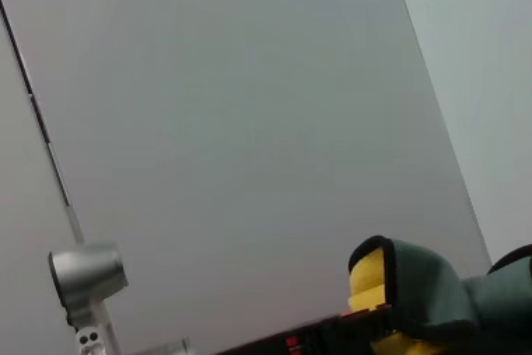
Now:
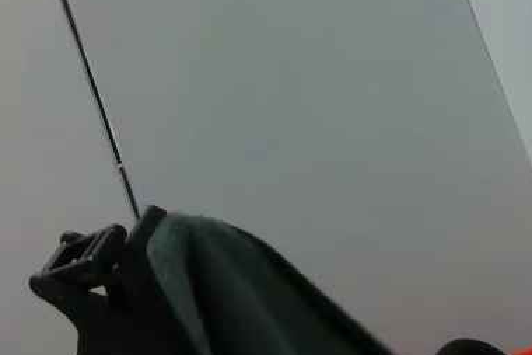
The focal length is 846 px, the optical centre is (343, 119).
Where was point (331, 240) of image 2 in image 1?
[245, 181]
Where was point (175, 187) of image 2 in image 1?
[89, 123]
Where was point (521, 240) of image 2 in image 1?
[428, 185]
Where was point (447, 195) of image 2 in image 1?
[360, 140]
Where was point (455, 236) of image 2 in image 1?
[366, 180]
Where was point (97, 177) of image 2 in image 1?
[7, 110]
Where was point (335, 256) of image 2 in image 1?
[248, 196]
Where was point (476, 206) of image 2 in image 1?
[388, 152]
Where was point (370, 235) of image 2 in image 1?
[284, 176]
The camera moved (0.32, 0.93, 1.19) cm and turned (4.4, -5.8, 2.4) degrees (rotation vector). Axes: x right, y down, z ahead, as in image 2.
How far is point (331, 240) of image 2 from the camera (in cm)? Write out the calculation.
In image 1: (245, 181)
Lens distortion: small
Corrected for the turn = (245, 181) rotated by (-4.4, 5.8, -2.4) degrees = (335, 249)
Disparity in y = 249 - 240 = 9 px, too small to triangulate
Estimated depth ≈ 81.1 cm
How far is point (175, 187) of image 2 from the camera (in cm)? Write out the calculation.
In image 1: (89, 123)
Lens distortion: small
Corrected for the turn = (89, 123) rotated by (-4.4, 5.8, -2.4) degrees = (181, 196)
Disparity in y = 196 - 187 = 9 px, too small to triangulate
Estimated depth ≈ 79.3 cm
